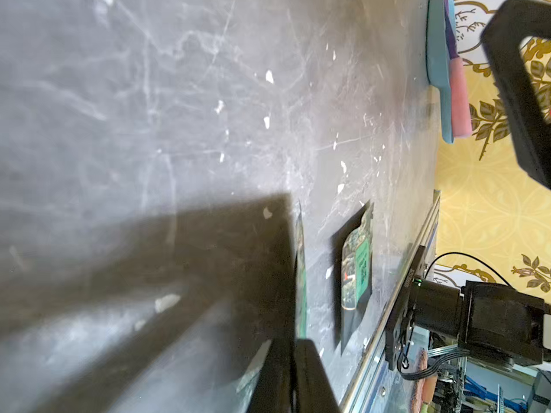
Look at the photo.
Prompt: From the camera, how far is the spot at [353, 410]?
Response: Approx. 282 millimeters.

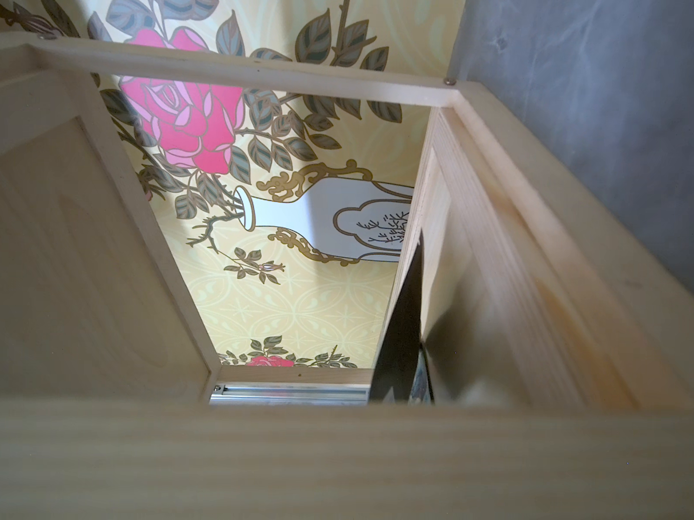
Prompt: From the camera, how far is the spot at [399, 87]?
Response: Approx. 142 millimeters.

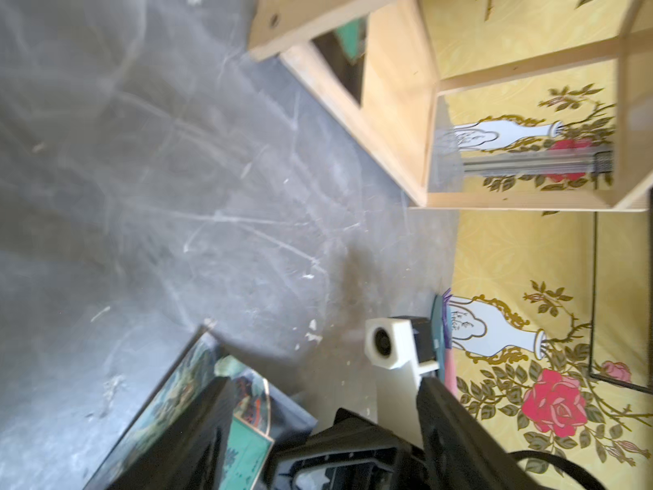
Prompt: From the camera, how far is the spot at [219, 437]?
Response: Approx. 88 millimeters.

